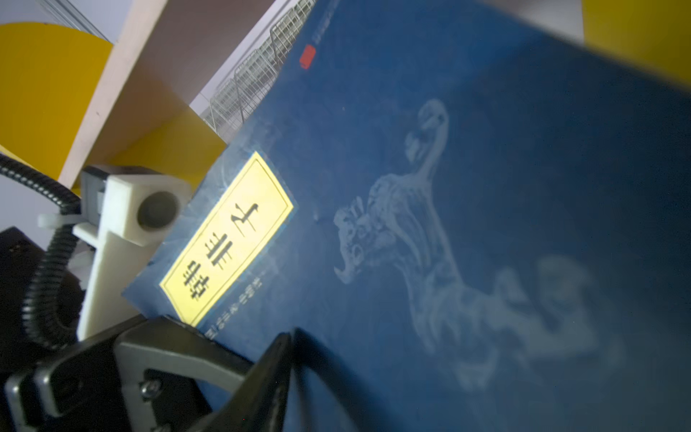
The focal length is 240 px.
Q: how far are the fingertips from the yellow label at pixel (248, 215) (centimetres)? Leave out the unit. 6.2
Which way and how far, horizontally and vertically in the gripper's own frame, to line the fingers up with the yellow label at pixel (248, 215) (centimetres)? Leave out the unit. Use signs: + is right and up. (-3.9, 4.1)
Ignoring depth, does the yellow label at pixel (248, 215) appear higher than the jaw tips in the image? yes
